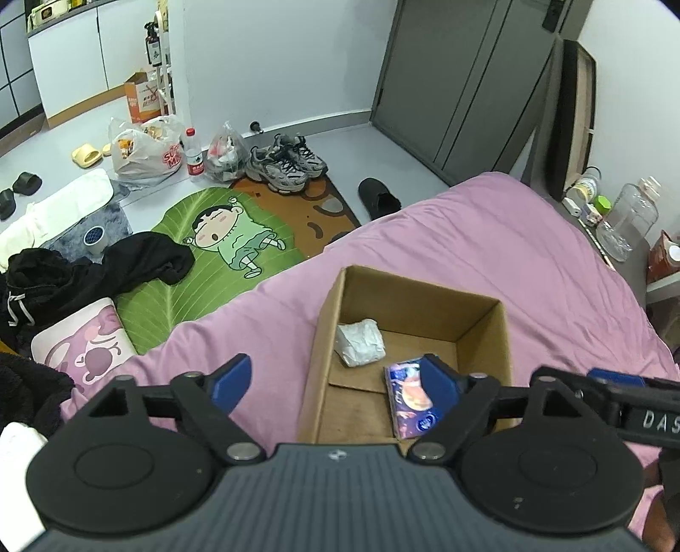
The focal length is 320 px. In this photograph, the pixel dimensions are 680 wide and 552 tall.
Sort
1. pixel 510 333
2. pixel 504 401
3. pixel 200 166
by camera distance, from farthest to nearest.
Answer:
pixel 200 166
pixel 510 333
pixel 504 401

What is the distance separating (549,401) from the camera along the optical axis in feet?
0.256

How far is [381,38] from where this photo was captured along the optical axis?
1.107 metres

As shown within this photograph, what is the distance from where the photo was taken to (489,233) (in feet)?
1.460

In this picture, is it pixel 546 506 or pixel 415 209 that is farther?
pixel 415 209

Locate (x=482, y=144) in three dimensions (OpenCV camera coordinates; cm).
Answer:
(57.9, -55.5, 107.8)

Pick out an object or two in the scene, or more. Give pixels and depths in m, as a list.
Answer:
- blue-purple tissue pack [409, 399]: 0.268 m
- white crumpled tissue pack [360, 342]: 0.290 m
- pink cushion [85, 344]: 0.577 m
- pink bedsheet [510, 238]: 0.446 m
- open cardboard box [485, 336]: 0.278 m
- green cartoon mat [204, 255]: 0.902 m

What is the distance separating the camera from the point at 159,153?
0.972m

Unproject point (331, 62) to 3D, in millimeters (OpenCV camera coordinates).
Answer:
(-23, -937, 1107)

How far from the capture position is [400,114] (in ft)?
4.391

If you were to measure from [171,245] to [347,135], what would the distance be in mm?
977

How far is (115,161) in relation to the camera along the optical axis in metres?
0.880

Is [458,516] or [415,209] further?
[415,209]

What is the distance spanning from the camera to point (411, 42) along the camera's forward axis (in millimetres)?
1066

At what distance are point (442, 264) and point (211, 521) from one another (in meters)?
0.396

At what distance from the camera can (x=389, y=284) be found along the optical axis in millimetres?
271

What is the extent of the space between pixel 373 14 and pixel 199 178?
39.87 inches

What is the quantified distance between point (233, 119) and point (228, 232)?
0.497 metres
